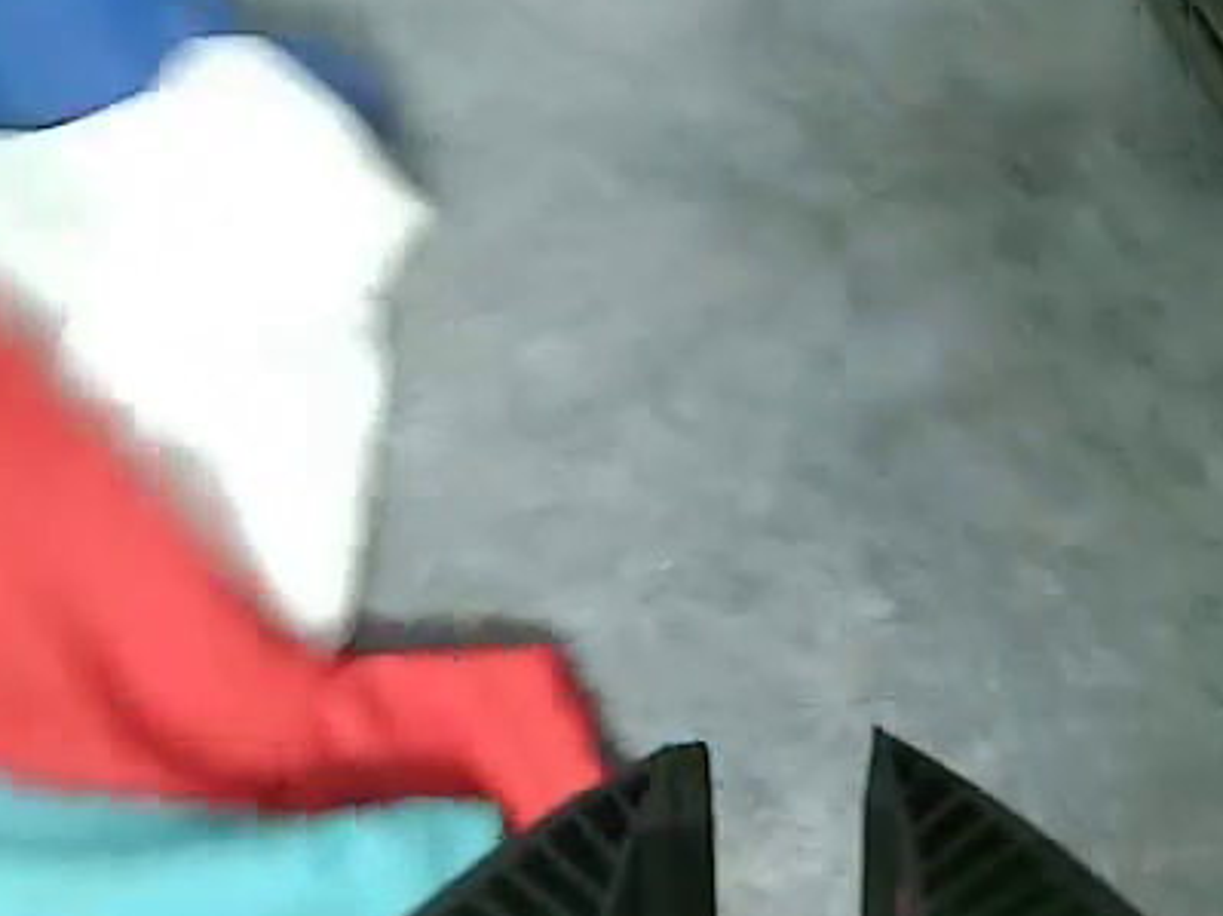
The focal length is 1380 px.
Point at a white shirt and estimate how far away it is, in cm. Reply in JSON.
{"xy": [219, 298], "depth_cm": 23.9}
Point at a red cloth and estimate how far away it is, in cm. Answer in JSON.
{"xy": [32, 611], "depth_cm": 22.4}
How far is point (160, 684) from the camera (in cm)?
23.5
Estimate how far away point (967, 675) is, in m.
0.25
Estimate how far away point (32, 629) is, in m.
0.23
